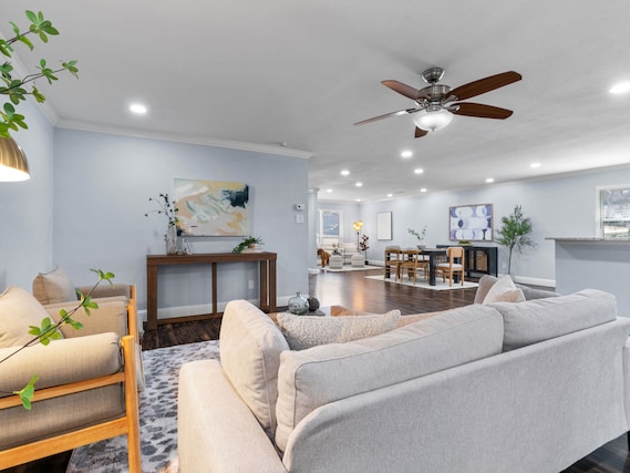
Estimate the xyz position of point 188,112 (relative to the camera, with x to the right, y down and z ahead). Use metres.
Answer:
(-1.34, -1.31, 3.38)

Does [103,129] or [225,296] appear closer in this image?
[103,129]

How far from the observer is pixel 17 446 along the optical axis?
1.21 meters

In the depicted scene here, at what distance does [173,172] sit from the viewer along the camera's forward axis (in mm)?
4176

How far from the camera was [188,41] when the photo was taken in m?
2.18

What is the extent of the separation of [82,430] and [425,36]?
2831 mm

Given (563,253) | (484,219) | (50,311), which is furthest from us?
(484,219)

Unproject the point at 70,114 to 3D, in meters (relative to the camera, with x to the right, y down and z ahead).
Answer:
(-2.63, -1.31, 3.40)

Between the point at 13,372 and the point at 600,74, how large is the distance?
4.18 meters

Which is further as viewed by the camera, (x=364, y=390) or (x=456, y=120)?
(x=456, y=120)

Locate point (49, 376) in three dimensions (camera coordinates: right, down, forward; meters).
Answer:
(-1.03, 0.54, 1.23)

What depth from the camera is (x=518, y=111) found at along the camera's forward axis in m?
3.49

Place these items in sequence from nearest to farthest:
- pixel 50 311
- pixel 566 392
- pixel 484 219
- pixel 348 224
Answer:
pixel 566 392, pixel 50 311, pixel 484 219, pixel 348 224

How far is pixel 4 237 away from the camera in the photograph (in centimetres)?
226

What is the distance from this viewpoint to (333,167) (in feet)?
20.6

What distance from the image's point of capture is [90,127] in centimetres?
370

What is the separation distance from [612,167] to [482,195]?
2712mm

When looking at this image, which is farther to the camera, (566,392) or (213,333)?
(213,333)

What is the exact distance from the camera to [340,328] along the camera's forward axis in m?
1.17

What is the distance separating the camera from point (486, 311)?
49.9 inches

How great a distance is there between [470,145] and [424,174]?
225 centimetres

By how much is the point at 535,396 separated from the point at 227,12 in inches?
96.5

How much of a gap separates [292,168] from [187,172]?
156 centimetres
